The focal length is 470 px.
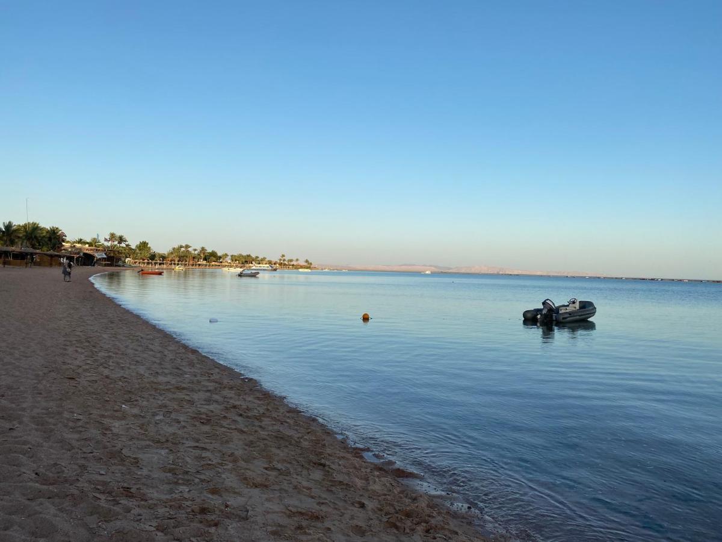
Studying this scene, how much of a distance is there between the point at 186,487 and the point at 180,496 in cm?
32

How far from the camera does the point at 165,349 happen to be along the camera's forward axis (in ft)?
57.0

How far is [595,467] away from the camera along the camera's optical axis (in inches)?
342

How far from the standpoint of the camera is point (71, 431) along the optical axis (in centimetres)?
739

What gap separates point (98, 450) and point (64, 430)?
1.10 m

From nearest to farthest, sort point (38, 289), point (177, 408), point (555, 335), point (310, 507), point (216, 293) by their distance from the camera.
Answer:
point (310, 507) < point (177, 408) < point (555, 335) < point (38, 289) < point (216, 293)

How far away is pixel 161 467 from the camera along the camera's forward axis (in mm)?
6477

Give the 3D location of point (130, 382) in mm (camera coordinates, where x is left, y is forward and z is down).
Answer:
(5573, 11430, 2703)

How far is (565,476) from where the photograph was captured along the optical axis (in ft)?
26.8

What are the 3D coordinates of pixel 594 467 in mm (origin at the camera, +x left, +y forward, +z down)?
(-4272, 8648, 3600)

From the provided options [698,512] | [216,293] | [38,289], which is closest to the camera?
[698,512]

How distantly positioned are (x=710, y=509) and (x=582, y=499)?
1.91 m

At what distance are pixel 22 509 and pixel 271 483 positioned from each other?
2.81 metres

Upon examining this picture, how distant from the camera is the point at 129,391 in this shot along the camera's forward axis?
10.5 meters

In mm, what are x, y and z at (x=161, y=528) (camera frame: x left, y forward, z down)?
(2011, 4758, 2593)

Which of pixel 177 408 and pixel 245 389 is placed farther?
pixel 245 389

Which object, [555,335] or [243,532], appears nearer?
[243,532]

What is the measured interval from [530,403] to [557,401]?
3.65 ft

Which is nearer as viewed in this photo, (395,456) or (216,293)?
(395,456)

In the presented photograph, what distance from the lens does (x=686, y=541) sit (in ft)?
20.5

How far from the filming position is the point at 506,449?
9.38 m

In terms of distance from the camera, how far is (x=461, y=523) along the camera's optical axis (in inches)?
243

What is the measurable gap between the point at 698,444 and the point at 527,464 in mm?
4499
